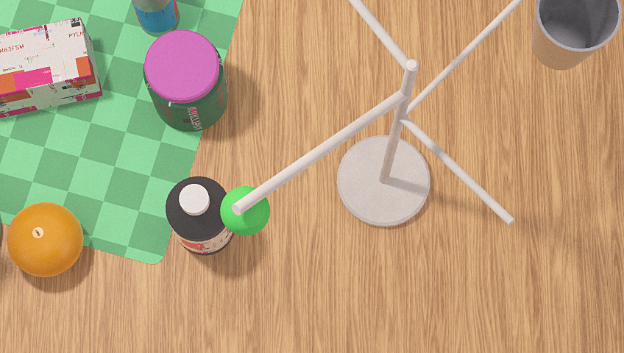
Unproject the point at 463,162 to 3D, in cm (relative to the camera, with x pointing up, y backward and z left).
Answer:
(1.6, -140.4, -17.2)

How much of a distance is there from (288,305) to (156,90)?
278 mm

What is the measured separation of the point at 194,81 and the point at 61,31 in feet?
0.564

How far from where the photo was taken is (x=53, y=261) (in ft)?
4.305

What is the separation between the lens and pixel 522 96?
142.3cm

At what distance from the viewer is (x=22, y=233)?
4.292 feet

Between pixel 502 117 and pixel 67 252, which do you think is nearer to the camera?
pixel 67 252

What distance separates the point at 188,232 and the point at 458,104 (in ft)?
1.169

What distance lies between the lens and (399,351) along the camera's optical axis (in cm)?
135.3

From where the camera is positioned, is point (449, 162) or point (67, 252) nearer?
point (449, 162)

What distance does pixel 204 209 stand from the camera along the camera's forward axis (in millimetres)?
1251

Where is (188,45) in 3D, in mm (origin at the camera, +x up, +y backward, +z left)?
(139, -1311, 130)

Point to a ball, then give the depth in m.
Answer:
(248, 218), 0.969 m

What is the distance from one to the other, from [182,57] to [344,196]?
23.8 centimetres

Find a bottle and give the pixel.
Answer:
(198, 215)

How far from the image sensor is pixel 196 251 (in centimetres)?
135.8

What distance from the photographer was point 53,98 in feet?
4.558

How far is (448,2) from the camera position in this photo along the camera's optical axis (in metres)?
1.450

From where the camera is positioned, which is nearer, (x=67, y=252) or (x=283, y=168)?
(x=67, y=252)
